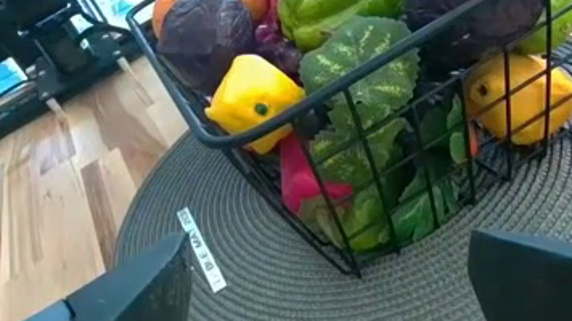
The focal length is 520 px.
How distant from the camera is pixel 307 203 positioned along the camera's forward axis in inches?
10.47

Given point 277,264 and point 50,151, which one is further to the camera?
point 50,151

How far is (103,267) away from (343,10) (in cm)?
25.1

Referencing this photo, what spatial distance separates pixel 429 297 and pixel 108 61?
1.898 feet

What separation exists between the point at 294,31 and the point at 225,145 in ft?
0.38

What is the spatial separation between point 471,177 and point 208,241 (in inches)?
7.09

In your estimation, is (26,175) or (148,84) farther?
(148,84)

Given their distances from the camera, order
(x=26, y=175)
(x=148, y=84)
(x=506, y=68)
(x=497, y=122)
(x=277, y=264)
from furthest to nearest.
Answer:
(x=148, y=84)
(x=26, y=175)
(x=277, y=264)
(x=497, y=122)
(x=506, y=68)

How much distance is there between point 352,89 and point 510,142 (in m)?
0.12

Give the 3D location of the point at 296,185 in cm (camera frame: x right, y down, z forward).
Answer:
(0.5, 1.3, 27.0)

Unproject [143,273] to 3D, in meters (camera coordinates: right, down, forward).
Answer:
(-0.023, 0.018, 0.082)

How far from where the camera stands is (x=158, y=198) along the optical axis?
42.5 centimetres

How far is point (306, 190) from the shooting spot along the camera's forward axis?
0.869 feet

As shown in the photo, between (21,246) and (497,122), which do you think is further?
(21,246)

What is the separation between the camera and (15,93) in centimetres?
77.3

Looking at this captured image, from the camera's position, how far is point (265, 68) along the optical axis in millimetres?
271

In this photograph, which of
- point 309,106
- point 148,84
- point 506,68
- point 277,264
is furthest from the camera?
point 148,84

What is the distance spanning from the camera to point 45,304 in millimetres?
373

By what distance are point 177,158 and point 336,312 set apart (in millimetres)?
241

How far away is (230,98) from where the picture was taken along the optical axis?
10.37 inches

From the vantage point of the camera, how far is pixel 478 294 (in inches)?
4.02

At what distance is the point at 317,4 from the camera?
0.28 m

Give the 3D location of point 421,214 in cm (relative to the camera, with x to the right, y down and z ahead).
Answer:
(7.2, 2.9, 27.9)
